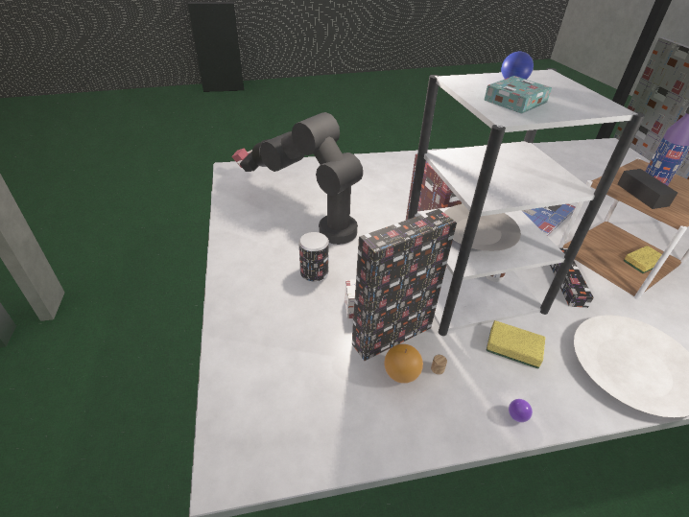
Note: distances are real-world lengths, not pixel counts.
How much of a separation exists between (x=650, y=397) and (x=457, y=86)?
737 mm

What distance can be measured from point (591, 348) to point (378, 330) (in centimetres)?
49.3

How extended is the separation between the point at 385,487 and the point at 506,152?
1.063 metres

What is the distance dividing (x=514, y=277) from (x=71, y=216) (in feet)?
7.636

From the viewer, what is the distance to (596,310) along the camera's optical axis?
106.9cm

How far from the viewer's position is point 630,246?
49.20 inches

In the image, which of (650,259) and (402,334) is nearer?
(402,334)

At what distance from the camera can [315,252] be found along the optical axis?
104.6 centimetres

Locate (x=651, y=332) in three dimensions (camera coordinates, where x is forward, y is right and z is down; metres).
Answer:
(0.995, 0.707, 0.170)

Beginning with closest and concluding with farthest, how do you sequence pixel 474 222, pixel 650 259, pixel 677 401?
1. pixel 474 222
2. pixel 677 401
3. pixel 650 259

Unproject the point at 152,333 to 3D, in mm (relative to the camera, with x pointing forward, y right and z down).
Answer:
(1797, -791, 308)

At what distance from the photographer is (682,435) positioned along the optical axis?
152.6 cm

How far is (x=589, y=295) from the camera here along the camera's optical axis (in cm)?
105.3

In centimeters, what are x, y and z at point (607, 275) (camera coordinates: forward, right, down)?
(114.9, 70.2, 4.6)

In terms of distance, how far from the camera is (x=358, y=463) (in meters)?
0.772

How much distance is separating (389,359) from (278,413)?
9.39 inches

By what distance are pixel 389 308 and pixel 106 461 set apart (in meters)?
1.150

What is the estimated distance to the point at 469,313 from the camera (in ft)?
3.398

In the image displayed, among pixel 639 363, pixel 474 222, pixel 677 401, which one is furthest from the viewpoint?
pixel 639 363

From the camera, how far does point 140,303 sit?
1.918 meters

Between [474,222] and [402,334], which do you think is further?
[402,334]

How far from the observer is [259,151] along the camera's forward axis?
1.252m
